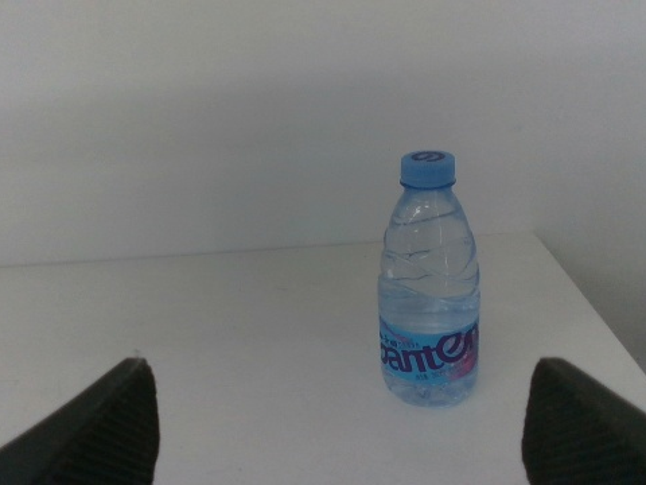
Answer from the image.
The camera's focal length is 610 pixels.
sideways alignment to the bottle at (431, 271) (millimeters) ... right by 66
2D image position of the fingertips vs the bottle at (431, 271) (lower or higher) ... lower
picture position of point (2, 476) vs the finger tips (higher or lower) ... lower
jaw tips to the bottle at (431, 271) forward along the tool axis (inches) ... 9.4
